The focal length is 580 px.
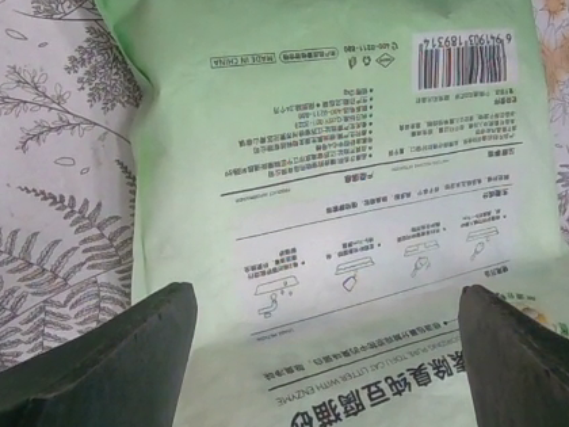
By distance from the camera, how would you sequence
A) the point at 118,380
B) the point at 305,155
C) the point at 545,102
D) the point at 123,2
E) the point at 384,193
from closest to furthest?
the point at 118,380, the point at 123,2, the point at 305,155, the point at 384,193, the point at 545,102

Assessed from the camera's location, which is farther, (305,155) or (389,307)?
(389,307)

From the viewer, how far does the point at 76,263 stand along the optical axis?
275 millimetres

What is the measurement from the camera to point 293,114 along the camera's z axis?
0.918 feet

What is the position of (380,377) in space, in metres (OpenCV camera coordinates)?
(0.047, 0.081, 0.282)

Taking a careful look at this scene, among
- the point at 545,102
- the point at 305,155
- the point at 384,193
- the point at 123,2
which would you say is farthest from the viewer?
the point at 545,102

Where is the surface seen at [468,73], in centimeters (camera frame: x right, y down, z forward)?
(10.1, -7.6, 31.2)

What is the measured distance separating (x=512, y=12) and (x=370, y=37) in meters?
0.101

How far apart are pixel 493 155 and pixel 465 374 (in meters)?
0.128

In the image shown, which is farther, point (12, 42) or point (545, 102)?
point (545, 102)

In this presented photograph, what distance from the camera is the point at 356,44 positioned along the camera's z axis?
28.4cm

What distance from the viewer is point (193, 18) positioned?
0.850 ft

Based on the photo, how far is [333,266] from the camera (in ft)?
1.013

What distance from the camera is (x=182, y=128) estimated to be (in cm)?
25.9

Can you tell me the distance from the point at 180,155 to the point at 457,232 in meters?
0.169

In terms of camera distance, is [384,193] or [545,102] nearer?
[384,193]

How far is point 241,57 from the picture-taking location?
0.265 m

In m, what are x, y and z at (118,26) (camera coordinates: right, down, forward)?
(-0.071, -0.081, 0.261)

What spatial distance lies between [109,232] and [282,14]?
0.130 m

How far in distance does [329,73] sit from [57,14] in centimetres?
12.7

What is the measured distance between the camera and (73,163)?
10.87 inches

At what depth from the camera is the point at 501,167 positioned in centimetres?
33.7

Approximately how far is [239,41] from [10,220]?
5.04 inches
